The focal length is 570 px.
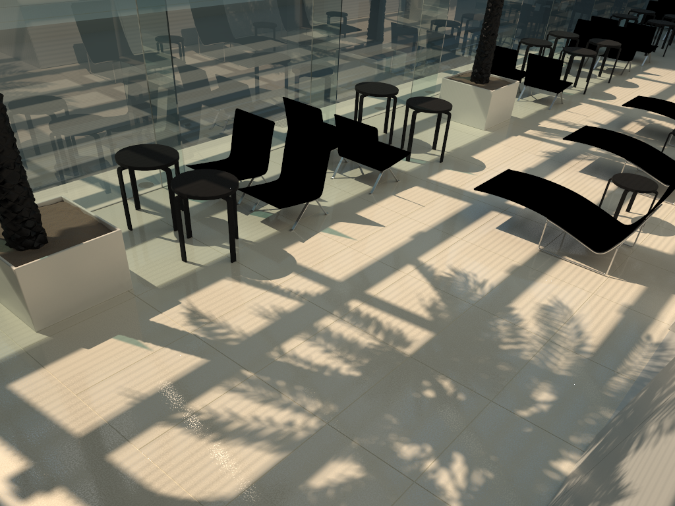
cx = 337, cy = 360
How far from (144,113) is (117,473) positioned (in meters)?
4.72

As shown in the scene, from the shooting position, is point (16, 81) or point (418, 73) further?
point (418, 73)

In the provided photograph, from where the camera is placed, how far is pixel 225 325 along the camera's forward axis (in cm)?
533

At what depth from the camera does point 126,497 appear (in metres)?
3.83

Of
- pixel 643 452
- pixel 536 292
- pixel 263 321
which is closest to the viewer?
pixel 643 452

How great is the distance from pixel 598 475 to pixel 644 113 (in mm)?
11059

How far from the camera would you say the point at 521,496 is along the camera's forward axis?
4.04 meters

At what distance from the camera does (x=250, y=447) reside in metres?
4.23

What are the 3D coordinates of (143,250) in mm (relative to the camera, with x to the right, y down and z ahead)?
(-2112, -1189, 6254)

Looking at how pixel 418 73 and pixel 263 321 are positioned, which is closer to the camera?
pixel 263 321

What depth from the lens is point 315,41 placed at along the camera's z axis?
8.29m

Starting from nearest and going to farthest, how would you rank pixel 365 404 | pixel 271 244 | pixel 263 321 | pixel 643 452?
1. pixel 643 452
2. pixel 365 404
3. pixel 263 321
4. pixel 271 244

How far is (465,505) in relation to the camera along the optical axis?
13.0 feet

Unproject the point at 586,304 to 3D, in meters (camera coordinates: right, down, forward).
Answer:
(2.59, -0.57, 5.97)

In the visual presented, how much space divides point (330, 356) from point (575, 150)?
22.7 feet

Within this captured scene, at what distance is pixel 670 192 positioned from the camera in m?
6.02

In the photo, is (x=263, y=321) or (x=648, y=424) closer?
(x=648, y=424)

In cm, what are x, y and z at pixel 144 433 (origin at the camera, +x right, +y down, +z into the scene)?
(-143, 55, 426)

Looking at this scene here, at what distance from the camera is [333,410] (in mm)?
4568

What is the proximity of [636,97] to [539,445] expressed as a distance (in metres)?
9.17

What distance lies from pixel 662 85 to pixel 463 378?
40.5ft

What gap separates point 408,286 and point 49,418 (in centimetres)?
359

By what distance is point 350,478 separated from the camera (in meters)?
4.06
